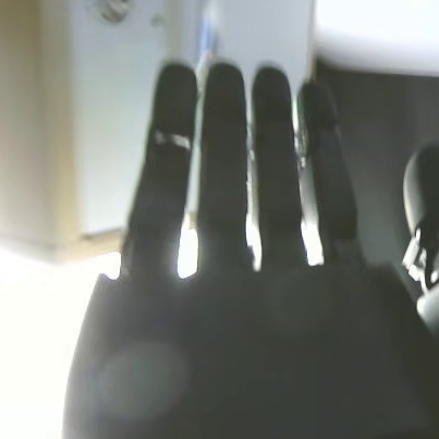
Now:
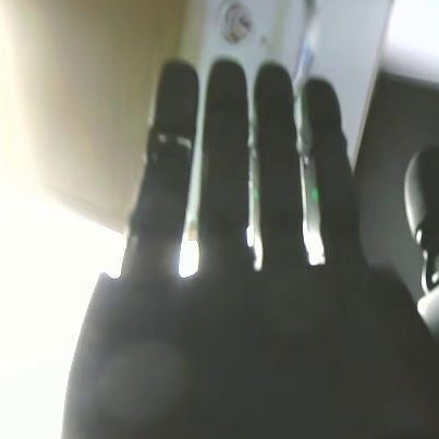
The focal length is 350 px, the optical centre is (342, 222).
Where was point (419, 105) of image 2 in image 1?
[374, 90]
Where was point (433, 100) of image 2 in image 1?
[386, 84]
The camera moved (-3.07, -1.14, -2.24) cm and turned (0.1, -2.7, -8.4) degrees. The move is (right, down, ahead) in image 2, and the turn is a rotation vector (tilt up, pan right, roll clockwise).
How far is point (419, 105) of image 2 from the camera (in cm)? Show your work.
Same point in image 1: (374, 90)
Lens distortion: small
Without the rotation = (374, 90) rotated by (-0.1, 2.7, 8.4) degrees = (410, 97)
Parallax in x = 410 - 419 = -9 px, too small to triangulate
Estimated depth ≈ 91.2 cm
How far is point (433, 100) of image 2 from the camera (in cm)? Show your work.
Same point in image 1: (386, 84)
Lens distortion: small
Without the rotation = (386, 84) rotated by (-0.1, 2.7, 8.4) degrees = (423, 93)
Parallax in x = 423 - 433 = -10 px
Pixels from centre = 423 - 342 = 81 px
Depth = (focal length · move right - pixels from centre · move ahead) / parallax = (350 · (-3.07) - 81 · (-2.24)) / (-10) = (-1074.5 - (-181.44)) / (-10) = -893.06 / (-10) = 89.3 cm
